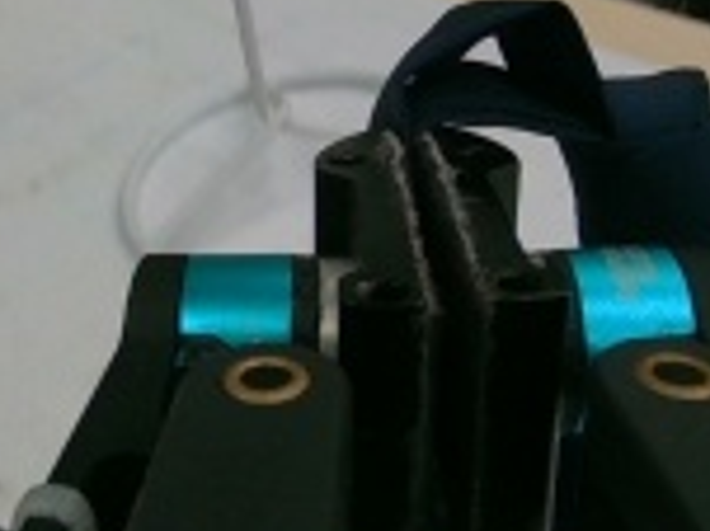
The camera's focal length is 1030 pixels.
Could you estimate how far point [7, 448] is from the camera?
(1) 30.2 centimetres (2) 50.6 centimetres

1

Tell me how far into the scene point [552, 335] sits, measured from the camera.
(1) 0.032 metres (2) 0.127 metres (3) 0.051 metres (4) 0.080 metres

4

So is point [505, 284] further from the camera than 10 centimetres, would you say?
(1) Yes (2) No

2

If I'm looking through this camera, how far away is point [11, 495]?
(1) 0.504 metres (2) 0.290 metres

2

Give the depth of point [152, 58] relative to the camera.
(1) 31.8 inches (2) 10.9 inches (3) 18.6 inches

3

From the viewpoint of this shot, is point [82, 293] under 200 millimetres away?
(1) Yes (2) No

2

